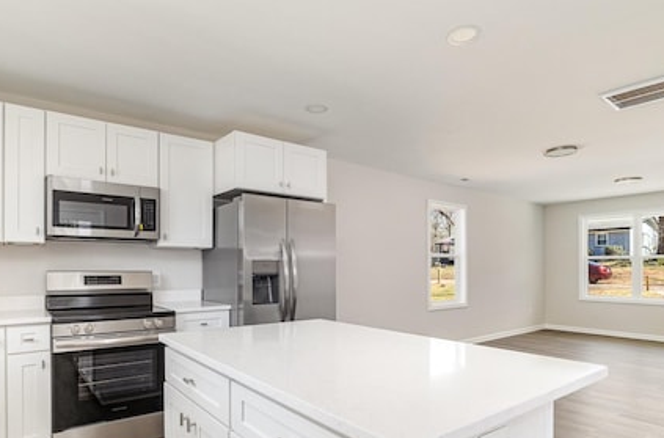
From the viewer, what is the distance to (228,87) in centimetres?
293

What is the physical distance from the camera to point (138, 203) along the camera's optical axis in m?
3.08

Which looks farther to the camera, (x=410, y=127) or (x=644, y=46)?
(x=410, y=127)

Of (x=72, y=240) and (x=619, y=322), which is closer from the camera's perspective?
(x=72, y=240)

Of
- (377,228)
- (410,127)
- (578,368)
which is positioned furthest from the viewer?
(377,228)

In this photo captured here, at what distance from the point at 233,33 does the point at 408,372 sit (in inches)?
76.1

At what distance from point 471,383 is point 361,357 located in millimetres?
440

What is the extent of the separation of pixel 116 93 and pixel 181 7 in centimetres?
124

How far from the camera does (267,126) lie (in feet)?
12.3

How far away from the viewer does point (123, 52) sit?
2.45m

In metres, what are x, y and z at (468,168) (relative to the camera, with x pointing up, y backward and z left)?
(0.60, -5.42, -1.69)

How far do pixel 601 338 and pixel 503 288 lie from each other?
73.5 inches

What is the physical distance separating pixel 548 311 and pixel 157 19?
8.42 metres

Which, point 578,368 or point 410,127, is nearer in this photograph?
point 578,368

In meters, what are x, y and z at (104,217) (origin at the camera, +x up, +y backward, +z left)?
(0.00, -2.93, 1.64)

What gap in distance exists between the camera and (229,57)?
254 cm

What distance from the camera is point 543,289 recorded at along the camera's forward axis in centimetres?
830

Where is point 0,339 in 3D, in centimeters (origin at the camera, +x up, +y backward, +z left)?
(-73, -236, 200)

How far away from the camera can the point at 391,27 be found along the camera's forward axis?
2279mm

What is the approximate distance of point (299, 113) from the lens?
3.45m

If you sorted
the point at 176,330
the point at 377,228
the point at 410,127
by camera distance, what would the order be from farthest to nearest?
1. the point at 377,228
2. the point at 410,127
3. the point at 176,330

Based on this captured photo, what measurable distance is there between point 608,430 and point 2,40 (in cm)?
473

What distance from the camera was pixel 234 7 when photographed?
6.81 ft
